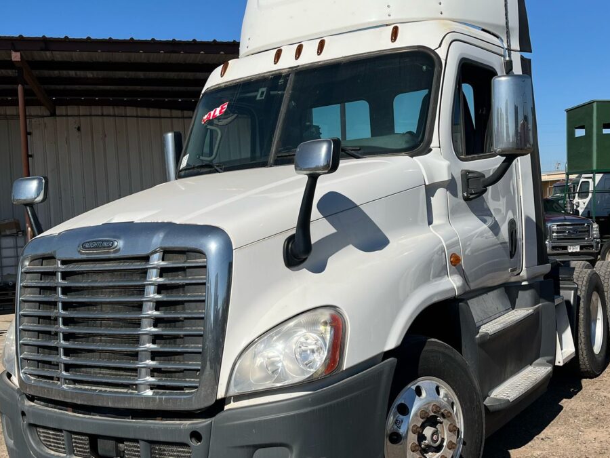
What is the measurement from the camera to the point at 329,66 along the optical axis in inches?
166

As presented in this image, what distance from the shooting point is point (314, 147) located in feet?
9.49

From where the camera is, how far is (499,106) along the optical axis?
11.7 ft

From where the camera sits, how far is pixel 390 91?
3974 millimetres

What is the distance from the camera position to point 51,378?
318 centimetres

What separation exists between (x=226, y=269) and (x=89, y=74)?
1120 cm

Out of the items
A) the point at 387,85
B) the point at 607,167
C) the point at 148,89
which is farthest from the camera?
the point at 607,167

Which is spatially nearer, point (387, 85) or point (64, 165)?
point (387, 85)

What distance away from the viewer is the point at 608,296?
6.69 meters

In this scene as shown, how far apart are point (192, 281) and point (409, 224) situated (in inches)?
52.4

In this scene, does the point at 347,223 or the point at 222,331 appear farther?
the point at 347,223

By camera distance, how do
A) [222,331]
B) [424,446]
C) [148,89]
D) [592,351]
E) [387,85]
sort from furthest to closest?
[148,89]
[592,351]
[387,85]
[424,446]
[222,331]

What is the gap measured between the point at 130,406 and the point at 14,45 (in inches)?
378

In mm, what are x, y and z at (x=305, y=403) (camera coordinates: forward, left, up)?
(2612, -2, -695)

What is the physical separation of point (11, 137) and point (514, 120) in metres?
13.8

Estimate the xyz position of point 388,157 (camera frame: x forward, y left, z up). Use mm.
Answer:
(3762, -479, 414)

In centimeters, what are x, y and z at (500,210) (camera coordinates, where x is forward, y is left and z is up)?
(438, -132, 13)

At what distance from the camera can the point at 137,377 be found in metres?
2.84

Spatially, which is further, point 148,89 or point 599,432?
point 148,89

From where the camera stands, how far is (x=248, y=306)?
2.76m

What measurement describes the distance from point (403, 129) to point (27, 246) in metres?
2.17

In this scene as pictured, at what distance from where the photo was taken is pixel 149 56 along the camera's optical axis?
11.6 meters

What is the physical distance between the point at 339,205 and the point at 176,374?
1108 millimetres
